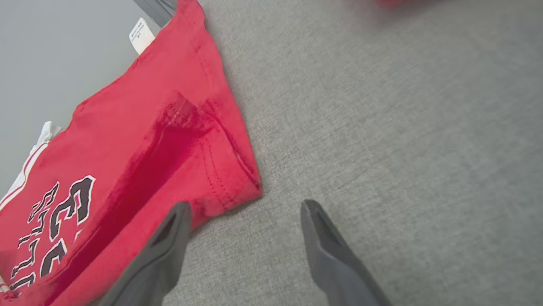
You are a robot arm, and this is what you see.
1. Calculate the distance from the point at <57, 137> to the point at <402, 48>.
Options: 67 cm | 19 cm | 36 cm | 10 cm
36 cm
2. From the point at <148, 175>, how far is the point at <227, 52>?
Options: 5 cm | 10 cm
10 cm
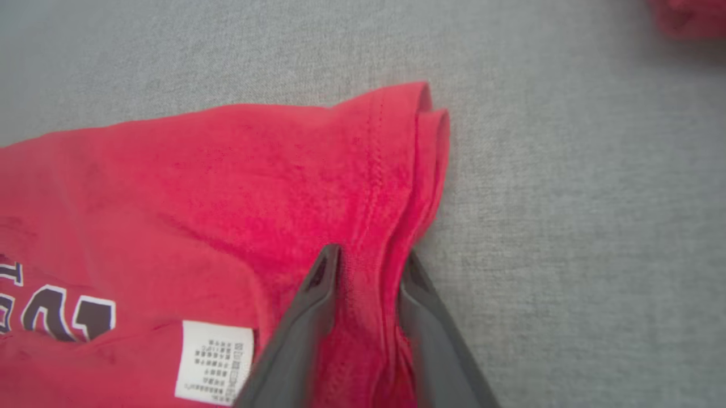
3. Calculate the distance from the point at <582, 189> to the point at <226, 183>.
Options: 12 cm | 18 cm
12 cm
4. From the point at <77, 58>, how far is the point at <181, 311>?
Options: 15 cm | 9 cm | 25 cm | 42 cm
25 cm
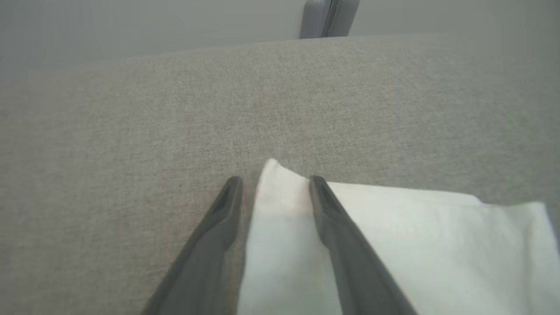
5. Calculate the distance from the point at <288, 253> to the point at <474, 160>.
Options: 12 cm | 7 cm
12 cm
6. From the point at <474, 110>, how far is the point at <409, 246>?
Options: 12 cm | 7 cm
12 cm
